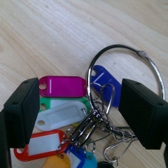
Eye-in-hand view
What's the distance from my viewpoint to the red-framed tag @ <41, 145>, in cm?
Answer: Maybe 13.0 centimeters.
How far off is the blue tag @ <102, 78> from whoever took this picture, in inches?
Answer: Close to 5.8 inches.
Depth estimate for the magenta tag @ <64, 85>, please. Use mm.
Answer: It's roughly 138 millimeters from the lens.
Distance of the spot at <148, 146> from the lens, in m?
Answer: Roughly 0.079 meters from the viewpoint.
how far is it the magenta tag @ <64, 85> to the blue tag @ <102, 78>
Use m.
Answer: Around 0.037 meters, point to point.
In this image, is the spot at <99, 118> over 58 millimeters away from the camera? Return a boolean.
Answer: True
